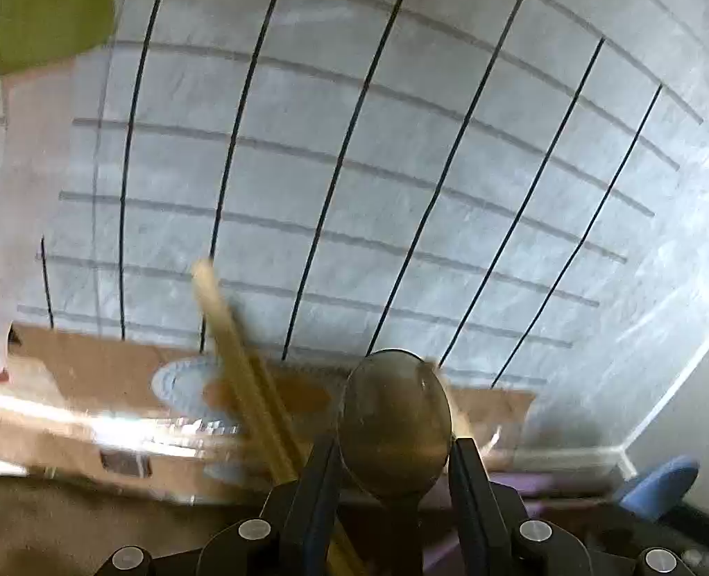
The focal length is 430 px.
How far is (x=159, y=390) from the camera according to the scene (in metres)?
0.202

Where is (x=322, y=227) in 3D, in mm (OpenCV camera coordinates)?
(-13, -24, 169)

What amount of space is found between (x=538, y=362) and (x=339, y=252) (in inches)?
5.43

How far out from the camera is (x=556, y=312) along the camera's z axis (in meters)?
0.210

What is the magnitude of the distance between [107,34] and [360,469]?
168 millimetres

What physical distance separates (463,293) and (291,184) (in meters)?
0.094

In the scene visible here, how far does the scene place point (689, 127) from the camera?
0.154 m

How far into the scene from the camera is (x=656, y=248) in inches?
7.64

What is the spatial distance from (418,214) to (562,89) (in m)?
0.081

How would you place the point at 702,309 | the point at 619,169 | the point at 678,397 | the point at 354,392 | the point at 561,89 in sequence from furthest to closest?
the point at 678,397, the point at 702,309, the point at 619,169, the point at 561,89, the point at 354,392

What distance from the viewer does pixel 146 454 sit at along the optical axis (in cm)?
21.1

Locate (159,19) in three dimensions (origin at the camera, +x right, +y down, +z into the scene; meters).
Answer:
(-0.068, -0.094, 0.115)

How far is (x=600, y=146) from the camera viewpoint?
0.524ft

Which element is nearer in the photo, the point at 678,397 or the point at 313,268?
the point at 313,268

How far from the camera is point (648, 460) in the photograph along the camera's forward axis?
0.926 ft

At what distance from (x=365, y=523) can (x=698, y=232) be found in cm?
24.1

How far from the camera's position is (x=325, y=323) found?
7.65 inches

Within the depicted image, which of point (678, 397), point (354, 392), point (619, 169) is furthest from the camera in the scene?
point (678, 397)

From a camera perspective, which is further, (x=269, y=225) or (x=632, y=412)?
(x=632, y=412)

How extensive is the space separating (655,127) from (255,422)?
0.691 feet

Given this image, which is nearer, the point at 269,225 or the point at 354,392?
the point at 354,392

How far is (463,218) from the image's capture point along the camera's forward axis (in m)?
0.174

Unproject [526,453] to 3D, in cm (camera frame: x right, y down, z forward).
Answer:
(12.6, 12.0, 27.8)
